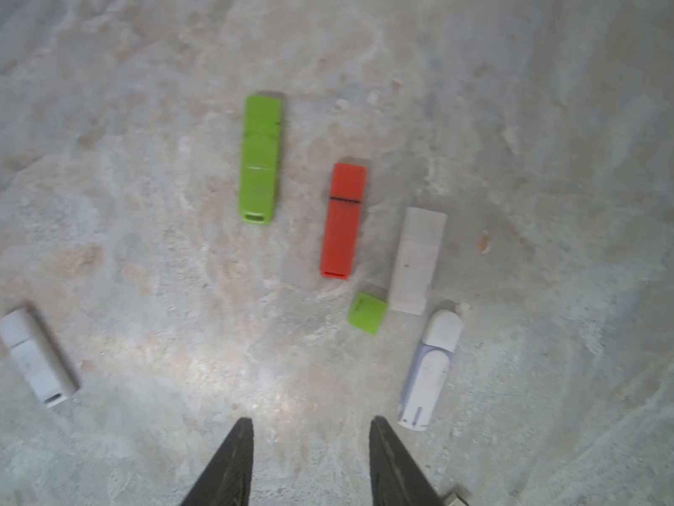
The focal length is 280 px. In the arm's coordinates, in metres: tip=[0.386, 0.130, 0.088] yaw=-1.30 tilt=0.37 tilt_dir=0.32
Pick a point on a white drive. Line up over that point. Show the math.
White drive: pixel (416, 260)
Where the gripper would land: (315, 347)
Gap right in the image: about 0.054 m
Gap up in the image: about 0.048 m
Image right, in the arm's axes = (cos(yaw), sin(yaw)) = (cos(-1.30), sin(-1.30)) = (0.267, -0.964)
Image up, in the arm's axes = (-sin(yaw), cos(yaw)) = (0.964, 0.267)
Move = gap right * image right + gap up * image up = 0.054 * (0.267, -0.964) + 0.048 * (0.964, 0.267) = (0.061, -0.039) m
Goal = tip + move = (0.386, 0.130) + (0.061, -0.039) = (0.447, 0.091) m
Distance to move = sqrt(0.061^2 + (-0.039)^2) = 0.072 m
Lined up already (within 0.02 m)? 0.072 >= 0.02, so no
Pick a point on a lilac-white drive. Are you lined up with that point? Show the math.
Lilac-white drive: pixel (428, 372)
Where the gripper would land: (315, 347)
Gap right in the image: about 0.064 m
Gap up in the image: about -0.010 m
Image right, in the arm's axes = (cos(yaw), sin(yaw)) = (cos(-1.30), sin(-1.30)) = (0.267, -0.964)
Image up, in the arm's axes = (-sin(yaw), cos(yaw)) = (0.964, 0.267)
Move = gap right * image right + gap up * image up = 0.064 * (0.267, -0.964) + (-0.010) * (0.964, 0.267) = (0.007, -0.064) m
Goal = tip + move = (0.386, 0.130) + (0.007, -0.064) = (0.393, 0.066) m
Distance to move = sqrt(0.007^2 + (-0.064)^2) = 0.064 m
Lined up (within 0.02 m)? 0.064 >= 0.02, so no
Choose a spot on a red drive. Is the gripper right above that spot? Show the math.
Red drive: pixel (344, 222)
Where the gripper would land: (315, 347)
Gap right in the image: about 0.016 m
Gap up in the image: about 0.067 m
Image right, in the arm's axes = (cos(yaw), sin(yaw)) = (cos(-1.30), sin(-1.30)) = (0.267, -0.964)
Image up, in the arm's axes = (-sin(yaw), cos(yaw)) = (0.964, 0.267)
Move = gap right * image right + gap up * image up = 0.016 * (0.267, -0.964) + 0.067 * (0.964, 0.267) = (0.069, 0.002) m
Goal = tip + move = (0.386, 0.130) + (0.069, 0.002) = (0.455, 0.132) m
Distance to move = sqrt(0.069^2 + 0.002^2) = 0.069 m
Lined up (within 0.02 m)? 0.069 >= 0.02, so no
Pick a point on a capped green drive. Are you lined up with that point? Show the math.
Capped green drive: pixel (260, 159)
Where the gripper would land: (315, 347)
Gap right in the image: about -0.028 m
Gap up in the image: about 0.097 m
Image right, in the arm's axes = (cos(yaw), sin(yaw)) = (cos(-1.30), sin(-1.30)) = (0.267, -0.964)
Image up, in the arm's axes = (-sin(yaw), cos(yaw)) = (0.964, 0.267)
Move = gap right * image right + gap up * image up = -0.028 * (0.267, -0.964) + 0.097 * (0.964, 0.267) = (0.086, 0.053) m
Goal = tip + move = (0.386, 0.130) + (0.086, 0.053) = (0.472, 0.183) m
Distance to move = sqrt(0.086^2 + 0.053^2) = 0.101 m
Lined up (within 0.02 m)? 0.101 >= 0.02, so no
